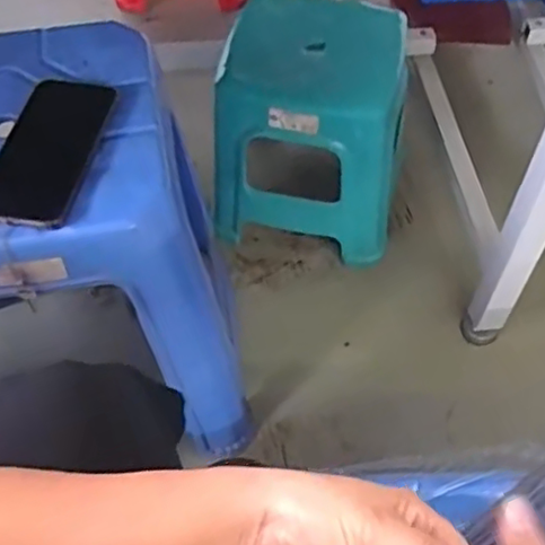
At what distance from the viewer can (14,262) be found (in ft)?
1.890

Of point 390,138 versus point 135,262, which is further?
point 390,138

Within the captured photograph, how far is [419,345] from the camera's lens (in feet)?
3.184

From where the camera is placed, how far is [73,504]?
34.3cm

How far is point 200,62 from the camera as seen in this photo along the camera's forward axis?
1165 mm

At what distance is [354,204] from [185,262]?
41.9cm

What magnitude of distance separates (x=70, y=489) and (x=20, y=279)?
283 mm

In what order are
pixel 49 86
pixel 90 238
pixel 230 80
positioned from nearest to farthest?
pixel 90 238 → pixel 49 86 → pixel 230 80

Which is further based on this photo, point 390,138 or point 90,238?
point 390,138

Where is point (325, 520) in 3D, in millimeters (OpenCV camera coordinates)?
(27, 124, 330)

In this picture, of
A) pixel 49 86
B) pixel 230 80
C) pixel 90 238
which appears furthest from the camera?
pixel 230 80

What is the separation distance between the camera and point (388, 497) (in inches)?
13.75

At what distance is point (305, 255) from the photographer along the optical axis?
1.087m

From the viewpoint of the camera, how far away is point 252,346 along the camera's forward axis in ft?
3.287

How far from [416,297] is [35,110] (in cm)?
58.5

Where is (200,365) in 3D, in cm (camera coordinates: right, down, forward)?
(-7.7, 10.2, 73.9)

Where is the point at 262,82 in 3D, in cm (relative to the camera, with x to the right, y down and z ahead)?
(-1.1, -24.1, 91.1)

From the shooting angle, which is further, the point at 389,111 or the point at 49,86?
the point at 389,111

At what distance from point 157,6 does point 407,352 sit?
884 millimetres

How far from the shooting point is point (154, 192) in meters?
0.594

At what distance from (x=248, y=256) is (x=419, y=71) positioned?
17.74 inches

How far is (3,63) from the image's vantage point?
2.257 feet

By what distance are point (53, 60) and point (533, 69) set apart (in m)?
0.862
